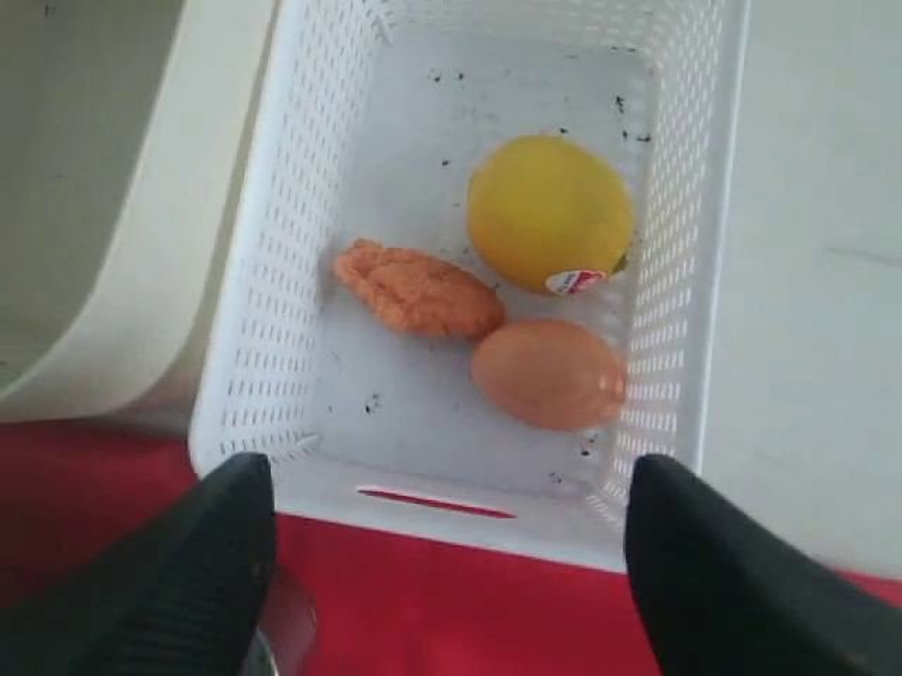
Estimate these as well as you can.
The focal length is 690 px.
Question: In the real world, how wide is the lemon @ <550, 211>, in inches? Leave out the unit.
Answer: 2.4

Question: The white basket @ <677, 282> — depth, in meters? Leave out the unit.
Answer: 0.228

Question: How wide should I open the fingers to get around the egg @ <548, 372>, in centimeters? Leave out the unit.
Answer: 4.0

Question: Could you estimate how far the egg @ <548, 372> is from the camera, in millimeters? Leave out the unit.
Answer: 253

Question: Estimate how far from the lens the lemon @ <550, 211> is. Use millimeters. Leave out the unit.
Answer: 246

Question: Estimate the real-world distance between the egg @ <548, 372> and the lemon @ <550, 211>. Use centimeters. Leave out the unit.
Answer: 5.8

